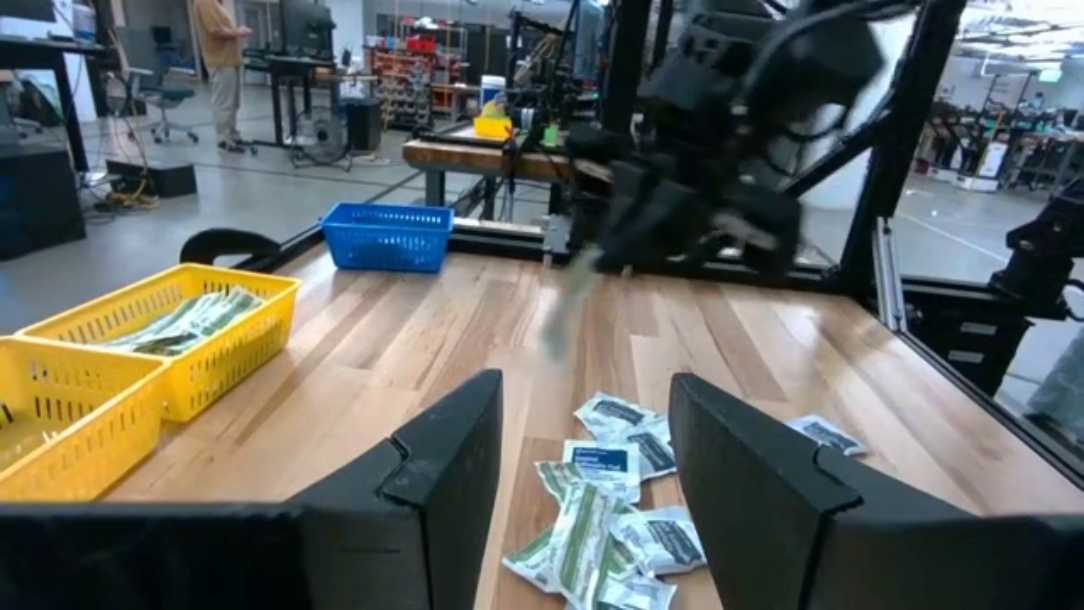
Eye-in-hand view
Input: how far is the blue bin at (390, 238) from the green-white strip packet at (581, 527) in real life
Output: 17.9 inches
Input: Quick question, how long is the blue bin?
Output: 5.6 inches
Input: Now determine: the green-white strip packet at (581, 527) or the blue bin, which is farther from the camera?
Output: the blue bin
